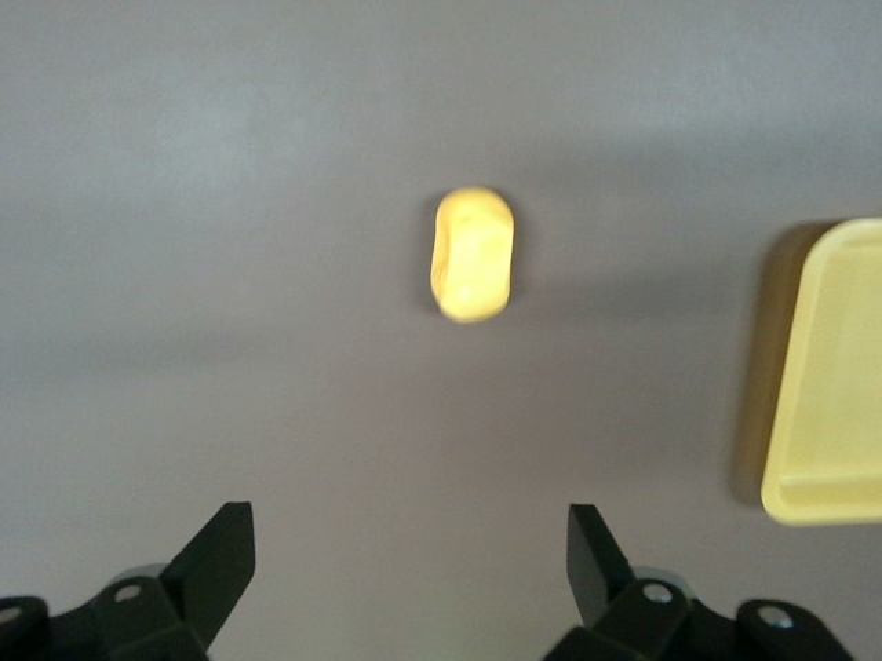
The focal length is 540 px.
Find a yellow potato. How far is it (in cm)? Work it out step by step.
Pixel: (473, 223)
Edge pixels: (467, 320), (477, 187)
Apparent span = √((477 − 467)² + (320 − 187)²) = 133 px
Physical span ≈ 8.9 cm
Depth = focal length × physical span ÷ apparent span = 540 × 8.9 ÷ 133 = 36.1 cm
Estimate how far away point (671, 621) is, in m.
0.10
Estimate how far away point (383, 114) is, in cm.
35.7
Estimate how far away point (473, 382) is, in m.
0.42
